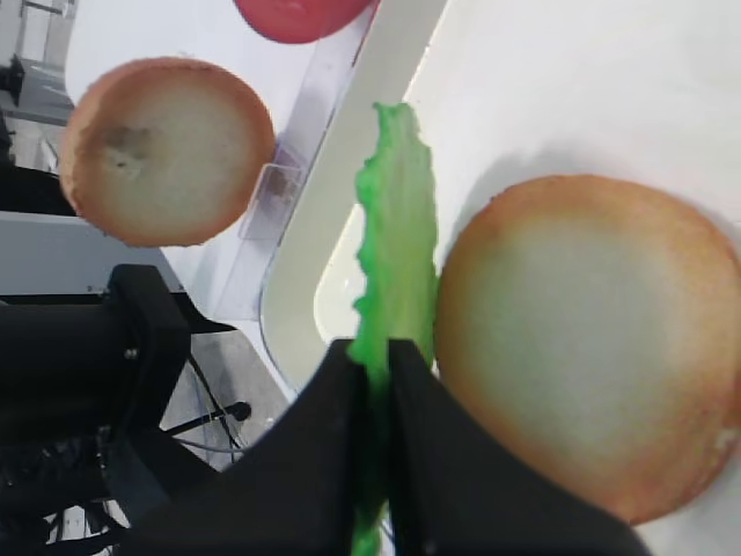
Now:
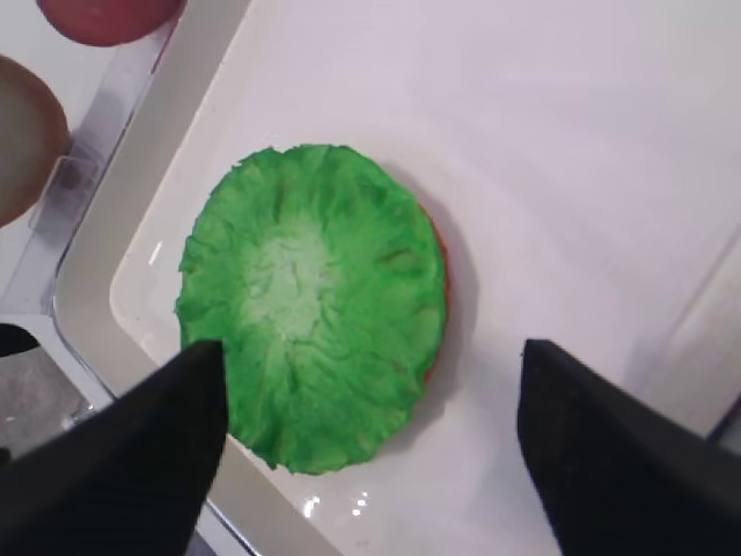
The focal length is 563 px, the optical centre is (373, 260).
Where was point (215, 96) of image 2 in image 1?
[420, 85]
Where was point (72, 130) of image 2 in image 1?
[277, 134]
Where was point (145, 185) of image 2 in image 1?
[346, 190]
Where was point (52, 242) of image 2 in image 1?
[262, 248]
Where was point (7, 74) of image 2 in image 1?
[216, 83]
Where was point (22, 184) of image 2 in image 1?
[234, 192]
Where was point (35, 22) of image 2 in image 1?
[244, 26]
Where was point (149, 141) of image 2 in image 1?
[350, 142]
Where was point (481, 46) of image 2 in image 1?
out of view
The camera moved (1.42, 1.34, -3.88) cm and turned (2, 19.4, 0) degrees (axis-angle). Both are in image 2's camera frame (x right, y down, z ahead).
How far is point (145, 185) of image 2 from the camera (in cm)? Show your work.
Match in image 1: (346, 190)
Lens distortion: small
Corrected for the turn = (346, 190) rotated by (-2, -19.4, 0) degrees = (144, 205)
Disparity in y = 205 - 185 = 20 px
Pixels from centre = 205 - 260 = -55 px
Depth = (focal length * move down - pixels from centre * move ahead) / disparity = (563 * 1.34 - (-55) * (-3.88)) / 20 = (754.42 - 213.4) / 20 = 541.02 / 20 = 27.1 cm
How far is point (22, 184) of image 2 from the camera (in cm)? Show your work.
Match in image 1: (234, 192)
Lens distortion: small
Corrected for the turn = (234, 192) rotated by (-2, -19.4, 0) degrees = (5, 203)
Disparity in y = 203 - 184 = 19 px
Pixels from centre = 203 - 260 = -57 px
Depth = (focal length * move down - pixels from centre * move ahead) / disparity = (563 * 1.34 - (-57) * (-3.88)) / 19 = (754.42 - 221.16) / 19 = 533.26 / 19 = 28.1 cm
